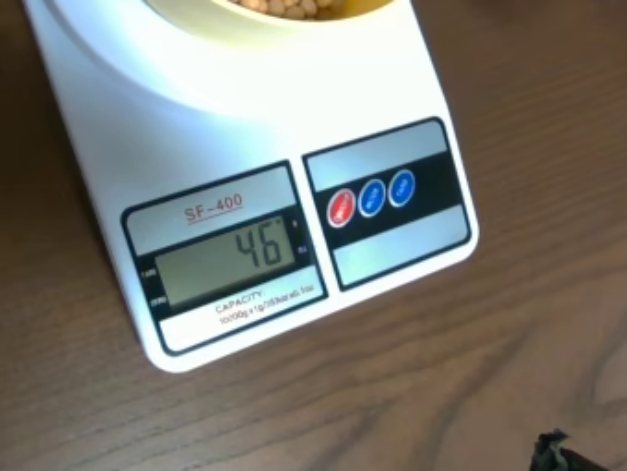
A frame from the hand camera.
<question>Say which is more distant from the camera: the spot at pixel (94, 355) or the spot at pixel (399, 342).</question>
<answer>The spot at pixel (399, 342) is further.</answer>
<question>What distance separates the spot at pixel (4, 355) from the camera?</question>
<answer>Looks like 19.9 cm.</answer>
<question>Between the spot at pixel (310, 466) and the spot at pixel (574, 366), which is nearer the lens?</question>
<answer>The spot at pixel (310, 466), I think.</answer>
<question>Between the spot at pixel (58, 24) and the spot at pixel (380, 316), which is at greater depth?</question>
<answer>The spot at pixel (380, 316), I'd say.</answer>
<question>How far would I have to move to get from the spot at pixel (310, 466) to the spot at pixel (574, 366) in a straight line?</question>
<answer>approx 14.1 cm</answer>
